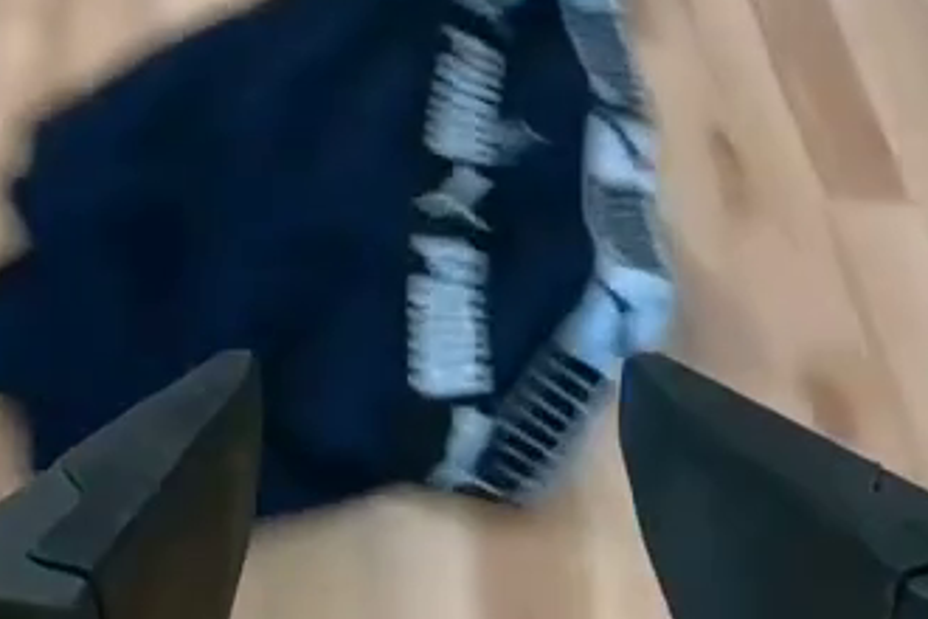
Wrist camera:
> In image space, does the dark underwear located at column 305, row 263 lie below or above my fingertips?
above
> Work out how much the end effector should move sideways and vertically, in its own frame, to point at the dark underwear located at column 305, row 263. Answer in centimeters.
3.7 to the left and 8.0 down
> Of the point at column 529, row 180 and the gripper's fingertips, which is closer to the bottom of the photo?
the gripper's fingertips
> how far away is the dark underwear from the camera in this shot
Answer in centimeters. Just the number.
37.4
